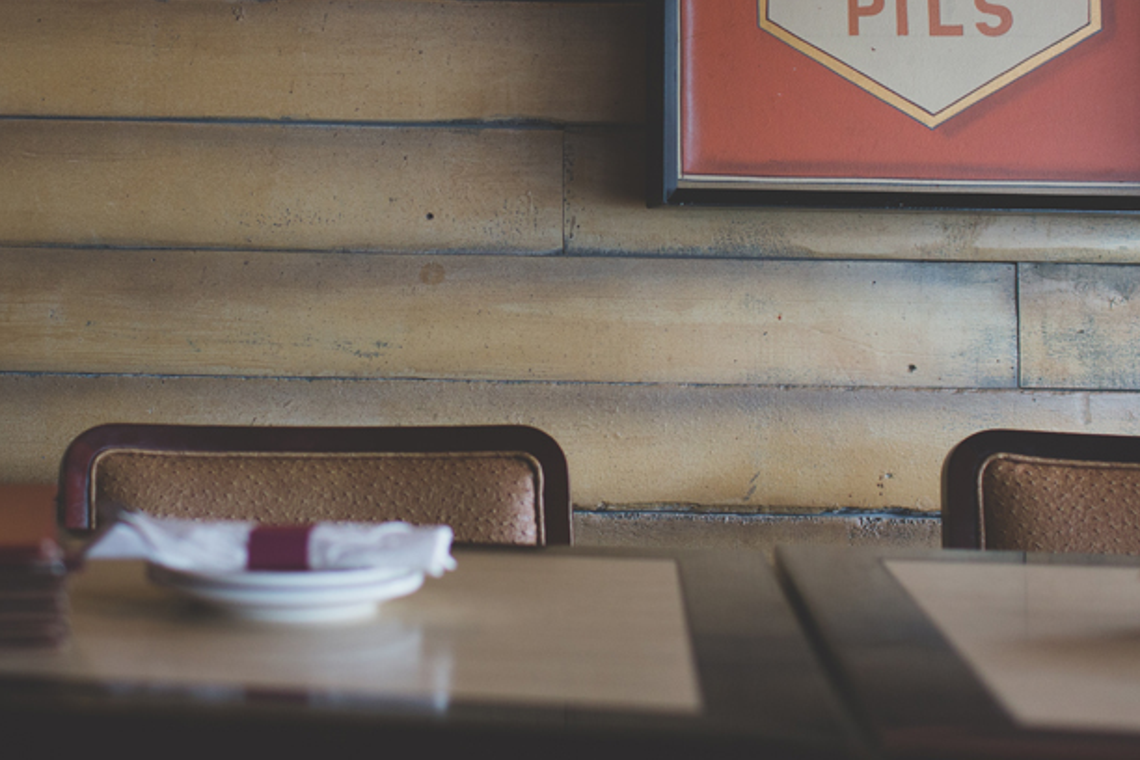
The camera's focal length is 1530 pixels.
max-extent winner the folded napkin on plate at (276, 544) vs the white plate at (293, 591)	The folded napkin on plate.
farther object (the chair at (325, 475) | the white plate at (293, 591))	The chair.
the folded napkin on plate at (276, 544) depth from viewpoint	86.3 cm.
